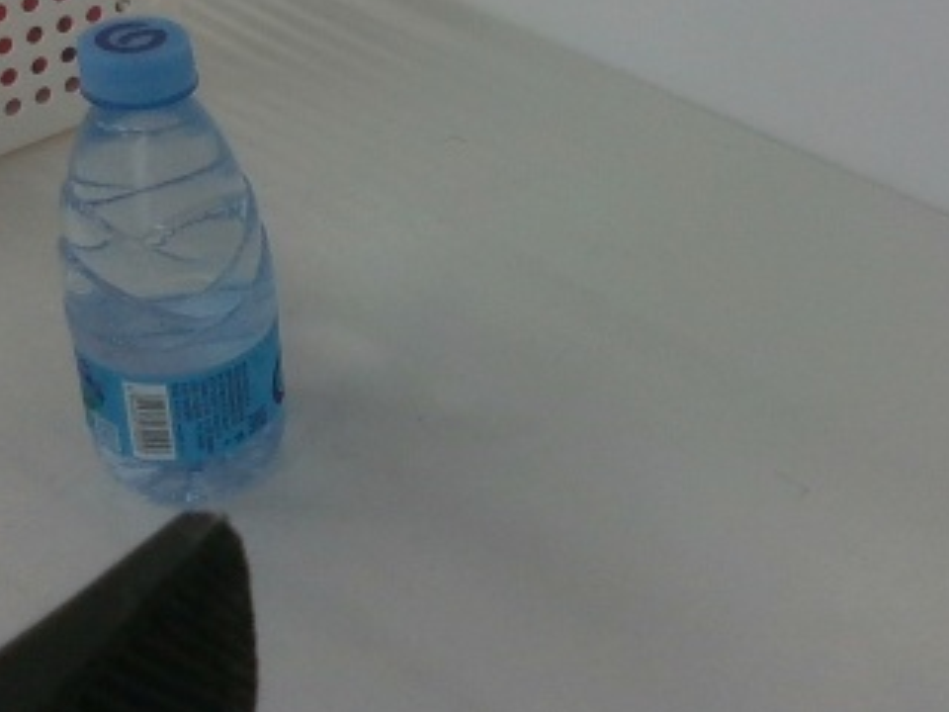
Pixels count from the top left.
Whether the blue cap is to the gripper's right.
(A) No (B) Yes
(A)

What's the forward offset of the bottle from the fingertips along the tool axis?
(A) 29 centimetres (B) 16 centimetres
(A)

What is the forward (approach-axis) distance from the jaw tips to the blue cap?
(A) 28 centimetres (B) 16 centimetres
(A)

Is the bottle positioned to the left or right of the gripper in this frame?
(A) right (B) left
(B)

